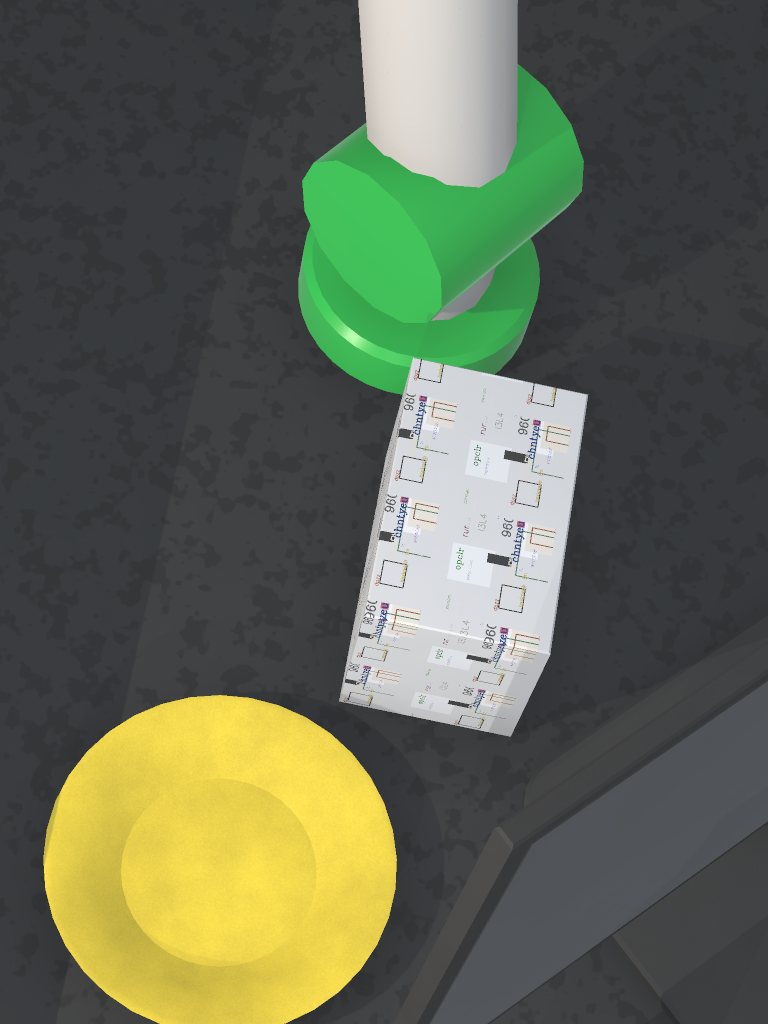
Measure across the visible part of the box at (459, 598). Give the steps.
Real size ≈ 16.2 cm
Edges: (436, 720), (502, 376)
Size in the image = √((502 − 436)² + (720 − 376)²) = 350 px
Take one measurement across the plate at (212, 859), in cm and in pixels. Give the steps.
Real size ≈ 15.5 cm
Edges: (43, 859), (396, 859)
Size in the image = 396 − 43 = 353 px
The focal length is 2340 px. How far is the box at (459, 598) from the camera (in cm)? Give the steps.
Distance from the camera = focal length × real size / size in the image = 2340 × 16.2 / 350 = 108.3 cm
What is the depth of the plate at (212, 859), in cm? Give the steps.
Distance from the camera = focal length × real size / size in the image = 2340 × 15.5 / 353 = 102.7 cm
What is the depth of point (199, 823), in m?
1.05
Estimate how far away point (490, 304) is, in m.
1.16
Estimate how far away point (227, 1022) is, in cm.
99.4
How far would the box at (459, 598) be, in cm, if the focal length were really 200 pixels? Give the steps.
Distance from the camera = focal length × real size / size in the image = 200 × 16.2 / 350 = 9.3 cm
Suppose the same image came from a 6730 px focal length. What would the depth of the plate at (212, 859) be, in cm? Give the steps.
Distance from the camera = focal length × real size / size in the image = 6730 × 15.5 / 353 = 295.5 cm
